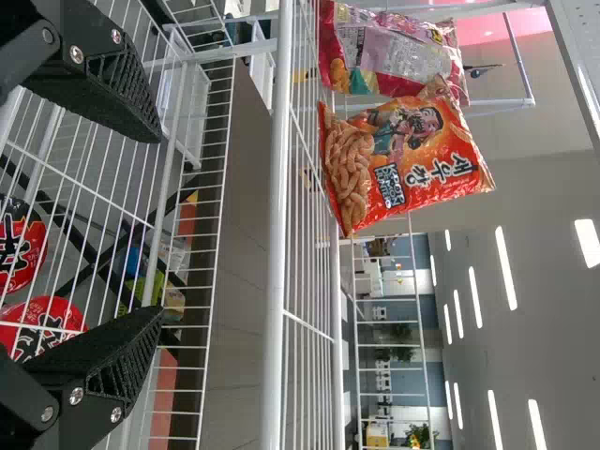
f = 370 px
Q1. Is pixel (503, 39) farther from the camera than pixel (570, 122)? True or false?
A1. True

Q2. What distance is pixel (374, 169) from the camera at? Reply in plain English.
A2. Pixel (374, 169) sits about 0.5 meters away.

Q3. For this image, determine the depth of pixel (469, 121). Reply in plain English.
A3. The camera is 1.6 meters from pixel (469, 121).

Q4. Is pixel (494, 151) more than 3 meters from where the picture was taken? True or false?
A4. False

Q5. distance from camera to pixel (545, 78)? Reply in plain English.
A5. That's 1.6 meters.

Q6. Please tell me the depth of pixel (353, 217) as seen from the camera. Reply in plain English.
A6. The depth is 0.4 meters.

